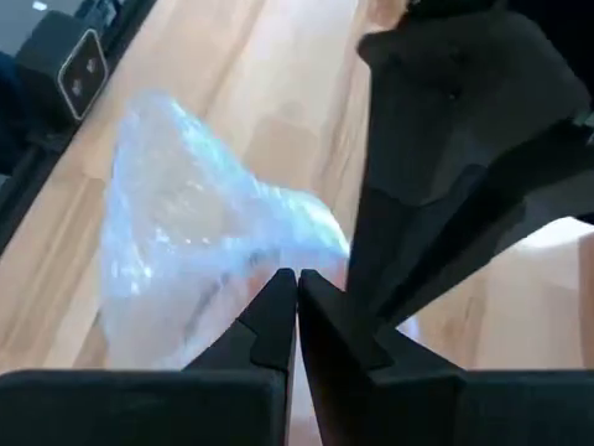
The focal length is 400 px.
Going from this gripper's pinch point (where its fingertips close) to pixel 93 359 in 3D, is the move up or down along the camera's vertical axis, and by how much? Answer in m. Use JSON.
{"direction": "down", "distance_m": 0.049}

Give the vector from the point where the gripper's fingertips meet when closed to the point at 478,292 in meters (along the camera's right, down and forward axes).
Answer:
(0.115, 0.027, 0.160)

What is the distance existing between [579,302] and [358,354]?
0.989 ft

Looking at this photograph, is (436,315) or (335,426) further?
(436,315)

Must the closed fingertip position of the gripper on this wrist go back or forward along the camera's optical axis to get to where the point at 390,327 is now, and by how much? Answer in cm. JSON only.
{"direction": "back", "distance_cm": 3.7}

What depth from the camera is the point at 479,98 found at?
0.264 ft

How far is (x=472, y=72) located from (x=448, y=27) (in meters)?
0.017

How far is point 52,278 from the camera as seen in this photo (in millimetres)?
194

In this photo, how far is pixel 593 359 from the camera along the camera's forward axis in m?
0.285

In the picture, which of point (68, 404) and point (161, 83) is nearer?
point (68, 404)

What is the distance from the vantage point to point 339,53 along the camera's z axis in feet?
0.936

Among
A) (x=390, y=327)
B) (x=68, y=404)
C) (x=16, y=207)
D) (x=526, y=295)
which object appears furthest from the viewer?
(x=526, y=295)

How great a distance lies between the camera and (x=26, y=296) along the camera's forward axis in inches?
7.39

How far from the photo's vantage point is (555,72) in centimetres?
7.1

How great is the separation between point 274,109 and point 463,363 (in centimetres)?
19.5

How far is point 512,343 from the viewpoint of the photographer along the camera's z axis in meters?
0.266

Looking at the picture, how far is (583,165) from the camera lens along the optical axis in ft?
0.270

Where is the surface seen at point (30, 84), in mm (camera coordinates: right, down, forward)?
(-145, -75, 208)

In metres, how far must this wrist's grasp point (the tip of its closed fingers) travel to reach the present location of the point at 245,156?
0.146

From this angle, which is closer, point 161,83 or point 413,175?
point 413,175

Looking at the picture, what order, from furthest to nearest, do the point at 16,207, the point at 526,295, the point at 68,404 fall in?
the point at 526,295
the point at 16,207
the point at 68,404

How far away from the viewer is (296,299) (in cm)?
8.9

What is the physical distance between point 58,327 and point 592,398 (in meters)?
0.212

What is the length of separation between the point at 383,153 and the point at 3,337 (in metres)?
0.193

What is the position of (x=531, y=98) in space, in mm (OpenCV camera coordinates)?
(41, -22, 74)

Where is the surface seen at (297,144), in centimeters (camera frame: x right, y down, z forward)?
(0.0, -4.9, 25.4)

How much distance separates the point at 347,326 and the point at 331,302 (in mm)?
11
